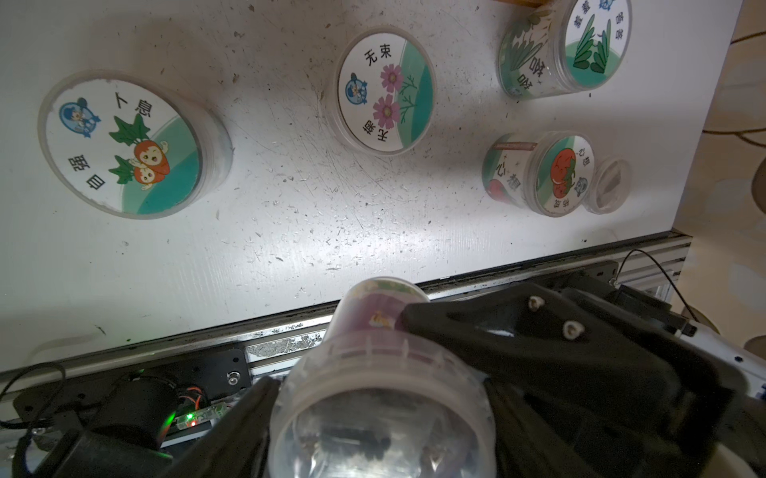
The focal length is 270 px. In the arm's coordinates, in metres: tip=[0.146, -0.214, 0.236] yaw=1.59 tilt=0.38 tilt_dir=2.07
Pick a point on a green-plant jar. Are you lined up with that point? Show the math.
Green-plant jar: pixel (565, 47)
Going straight down, the gripper lands at: (382, 389)
Offset right in the image ≈ 0.217 m
Offset up in the image ≈ 0.157 m
Image right, in the arm's axes = (cos(yaw), sin(yaw)) = (cos(1.59), sin(1.59)) = (-0.019, 1.000)
Image up, in the arm's axes = (-sin(yaw), cos(yaw)) = (-1.000, -0.019)
Move = offset right · image right + offset up · image up = 0.217 · (-0.019, 1.000) + 0.157 · (-1.000, -0.019) = (-0.161, 0.214) m
Goal = tip + move = (0.146, -0.214) + (-0.161, 0.214) = (-0.015, 0.000) m
Length of the move = √((-0.161)² + 0.214²) = 0.268 m
Lined up (within 0.02 m)? 0.268 ≥ 0.02, so no
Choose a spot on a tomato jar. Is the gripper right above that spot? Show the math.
Tomato jar: pixel (538, 168)
Going straight down, the gripper lands at: (382, 389)
Offset right in the image ≈ 0.208 m
Offset up in the image ≈ 0.059 m
Image right, in the arm's axes = (cos(yaw), sin(yaw)) = (cos(1.59), sin(1.59)) = (-0.019, 1.000)
Image up, in the arm's axes = (-sin(yaw), cos(yaw)) = (-1.000, -0.019)
Move = offset right · image right + offset up · image up = 0.208 · (-0.019, 1.000) + 0.059 · (-1.000, -0.019) = (-0.063, 0.207) m
Goal = tip + move = (0.146, -0.214) + (-0.063, 0.207) = (0.083, -0.007) m
Length of the move = √((-0.063)² + 0.207²) = 0.216 m
Lined up (within 0.02 m)? 0.216 ≥ 0.02, so no
